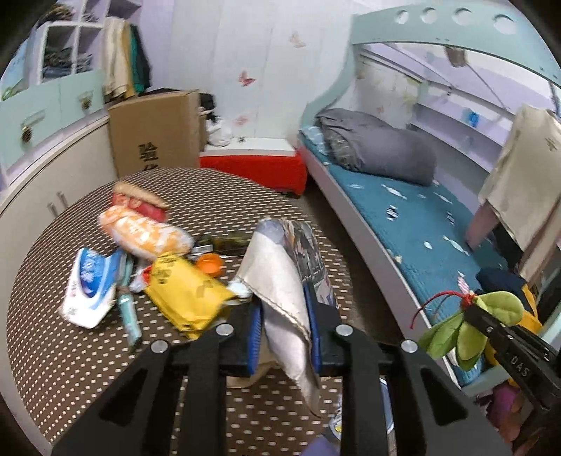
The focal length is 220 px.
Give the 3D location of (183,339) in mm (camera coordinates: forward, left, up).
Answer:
(179, 97, -102)

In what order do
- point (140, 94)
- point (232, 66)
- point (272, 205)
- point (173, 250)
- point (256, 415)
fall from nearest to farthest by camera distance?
point (256, 415) < point (173, 250) < point (272, 205) < point (140, 94) < point (232, 66)

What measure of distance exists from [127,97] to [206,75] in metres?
0.635

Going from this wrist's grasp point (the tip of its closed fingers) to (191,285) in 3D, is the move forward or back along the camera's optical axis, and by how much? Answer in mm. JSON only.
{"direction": "forward", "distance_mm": 51}

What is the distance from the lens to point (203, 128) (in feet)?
4.013

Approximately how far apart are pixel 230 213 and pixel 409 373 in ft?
1.049

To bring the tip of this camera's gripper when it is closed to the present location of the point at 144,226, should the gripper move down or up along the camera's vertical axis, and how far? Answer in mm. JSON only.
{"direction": "up", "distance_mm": 44}

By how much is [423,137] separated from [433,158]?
0.181 metres

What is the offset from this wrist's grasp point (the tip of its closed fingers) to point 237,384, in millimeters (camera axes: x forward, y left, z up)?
(23, 39, -96)

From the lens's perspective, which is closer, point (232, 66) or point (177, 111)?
point (177, 111)

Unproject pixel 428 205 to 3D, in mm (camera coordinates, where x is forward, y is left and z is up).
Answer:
(1128, -922, 188)

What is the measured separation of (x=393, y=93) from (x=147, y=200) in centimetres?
215.2

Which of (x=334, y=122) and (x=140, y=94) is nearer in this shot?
(x=140, y=94)

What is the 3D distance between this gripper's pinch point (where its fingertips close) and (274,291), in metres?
0.042

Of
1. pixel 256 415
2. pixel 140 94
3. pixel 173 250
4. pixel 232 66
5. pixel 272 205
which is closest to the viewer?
pixel 256 415

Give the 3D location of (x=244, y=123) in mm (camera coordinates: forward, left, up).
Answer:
(1523, 295, 881)

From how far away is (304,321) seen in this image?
8.4 cm

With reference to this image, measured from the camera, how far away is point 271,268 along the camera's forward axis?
96 millimetres

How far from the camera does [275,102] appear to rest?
4.788 feet

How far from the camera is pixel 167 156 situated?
91.4 centimetres

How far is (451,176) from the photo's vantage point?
140.3 cm

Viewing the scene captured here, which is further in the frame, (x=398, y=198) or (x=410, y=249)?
(x=398, y=198)

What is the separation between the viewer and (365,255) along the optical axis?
2.967 ft

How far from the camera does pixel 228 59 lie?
3.733ft

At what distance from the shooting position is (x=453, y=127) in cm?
123.0

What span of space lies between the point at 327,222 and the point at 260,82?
1.175 meters

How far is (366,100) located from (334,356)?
204.1cm
